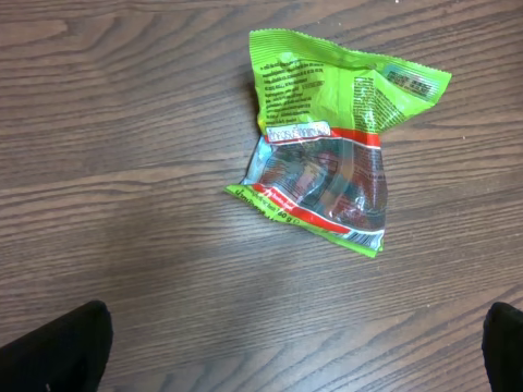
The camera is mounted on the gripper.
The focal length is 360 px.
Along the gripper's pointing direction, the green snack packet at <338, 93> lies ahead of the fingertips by 184 millimetres.
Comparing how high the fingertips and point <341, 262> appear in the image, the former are lower.
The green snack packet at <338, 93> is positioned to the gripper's right.
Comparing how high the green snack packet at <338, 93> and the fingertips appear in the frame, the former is higher.
